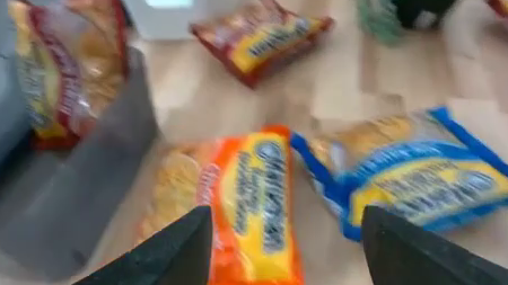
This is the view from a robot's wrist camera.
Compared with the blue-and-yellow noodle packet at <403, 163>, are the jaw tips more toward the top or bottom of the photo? bottom
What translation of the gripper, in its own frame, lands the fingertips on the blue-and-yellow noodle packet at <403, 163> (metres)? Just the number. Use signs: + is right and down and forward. 0.101, 0.042, 0.160
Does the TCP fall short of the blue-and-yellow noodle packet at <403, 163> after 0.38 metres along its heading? nope
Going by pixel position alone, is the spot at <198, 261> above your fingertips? nope
